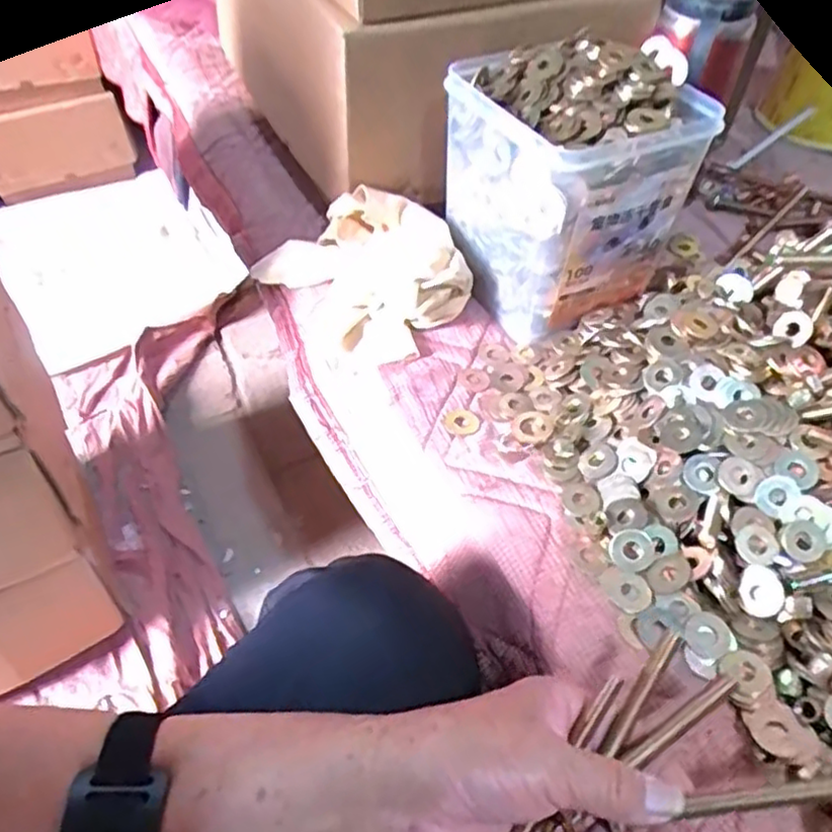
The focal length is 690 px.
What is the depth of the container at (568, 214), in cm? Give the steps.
Edges: (518, 49), (518, 343)
Real size ≈ 22.7 cm
Apparent size = 343 - 49 = 294 px
Depth = focal length × real size / apparent size = 690 × 22.7 / 294 = 53.3 cm
